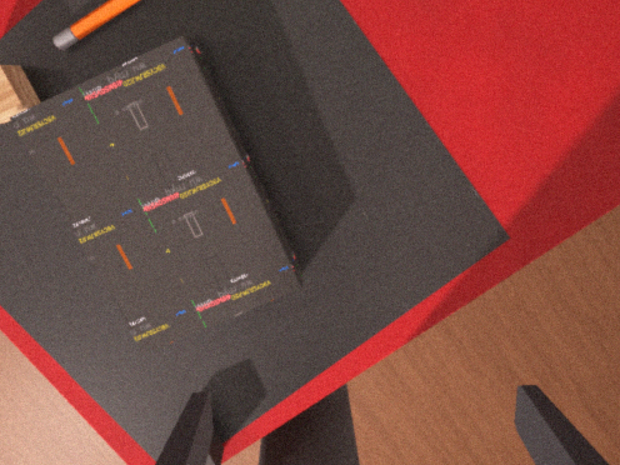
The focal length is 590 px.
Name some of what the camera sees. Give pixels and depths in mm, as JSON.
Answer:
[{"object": "block", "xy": [8, 93], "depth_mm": 353}, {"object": "book", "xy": [161, 194], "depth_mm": 367}]

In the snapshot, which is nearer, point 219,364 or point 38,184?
point 38,184

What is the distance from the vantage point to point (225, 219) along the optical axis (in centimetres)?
37.2

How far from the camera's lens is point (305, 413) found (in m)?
0.524

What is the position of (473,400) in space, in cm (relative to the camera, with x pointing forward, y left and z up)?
(133.7, -37.1, -38.3)

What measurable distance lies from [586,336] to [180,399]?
1123mm

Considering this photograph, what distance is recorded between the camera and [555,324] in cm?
129.3

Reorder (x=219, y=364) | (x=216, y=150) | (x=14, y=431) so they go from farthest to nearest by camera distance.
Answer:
1. (x=14, y=431)
2. (x=219, y=364)
3. (x=216, y=150)

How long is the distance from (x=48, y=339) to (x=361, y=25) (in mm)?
309

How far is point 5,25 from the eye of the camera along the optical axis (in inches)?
14.52

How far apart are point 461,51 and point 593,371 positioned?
3.842ft

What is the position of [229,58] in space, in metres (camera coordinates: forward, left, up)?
(0.376, 0.052, 0.112)

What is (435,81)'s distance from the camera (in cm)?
38.3

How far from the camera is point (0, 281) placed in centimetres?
41.2

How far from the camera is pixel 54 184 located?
364 mm

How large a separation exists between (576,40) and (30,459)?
1.429 m

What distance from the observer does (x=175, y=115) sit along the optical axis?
0.354 meters

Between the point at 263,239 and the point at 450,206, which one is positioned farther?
the point at 450,206
